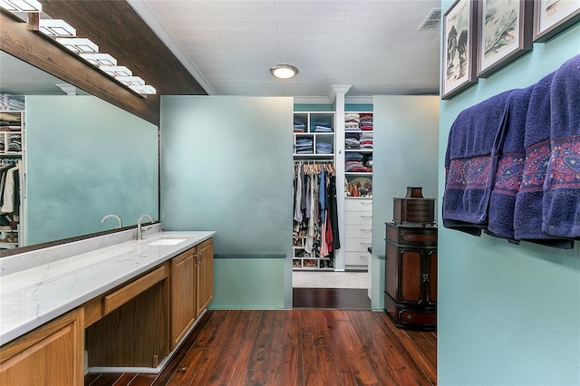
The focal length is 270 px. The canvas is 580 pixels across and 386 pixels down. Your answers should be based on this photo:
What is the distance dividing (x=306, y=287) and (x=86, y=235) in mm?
2600

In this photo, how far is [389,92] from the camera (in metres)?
4.27

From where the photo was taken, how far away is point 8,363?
836 mm

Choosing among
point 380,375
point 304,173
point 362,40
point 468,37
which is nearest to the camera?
point 468,37

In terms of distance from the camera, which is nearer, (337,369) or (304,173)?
(337,369)

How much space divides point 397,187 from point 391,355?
1644 mm

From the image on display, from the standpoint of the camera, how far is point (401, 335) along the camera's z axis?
245cm

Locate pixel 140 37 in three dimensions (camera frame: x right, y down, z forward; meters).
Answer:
(-1.30, -1.36, 2.39)

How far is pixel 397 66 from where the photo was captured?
3.39 m

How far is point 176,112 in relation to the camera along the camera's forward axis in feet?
9.75

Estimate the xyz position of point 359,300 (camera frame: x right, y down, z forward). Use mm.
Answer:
(821, 1272, 3230)

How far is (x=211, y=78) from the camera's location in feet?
12.1

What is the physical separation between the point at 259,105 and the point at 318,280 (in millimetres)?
2542

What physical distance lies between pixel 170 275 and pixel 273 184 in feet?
4.67

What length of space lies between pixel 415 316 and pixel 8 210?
3051mm

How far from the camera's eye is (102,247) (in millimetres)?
2037

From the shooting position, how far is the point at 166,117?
296cm

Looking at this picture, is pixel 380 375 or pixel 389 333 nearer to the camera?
pixel 380 375

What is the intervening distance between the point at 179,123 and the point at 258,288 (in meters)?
1.99

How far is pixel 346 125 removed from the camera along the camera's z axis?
14.7 ft

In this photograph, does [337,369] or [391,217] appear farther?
[391,217]

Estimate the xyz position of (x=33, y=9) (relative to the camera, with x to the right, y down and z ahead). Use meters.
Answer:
(-1.34, -0.96, 1.43)

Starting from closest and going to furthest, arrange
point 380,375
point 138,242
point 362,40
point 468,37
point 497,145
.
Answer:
1. point 497,145
2. point 468,37
3. point 380,375
4. point 138,242
5. point 362,40
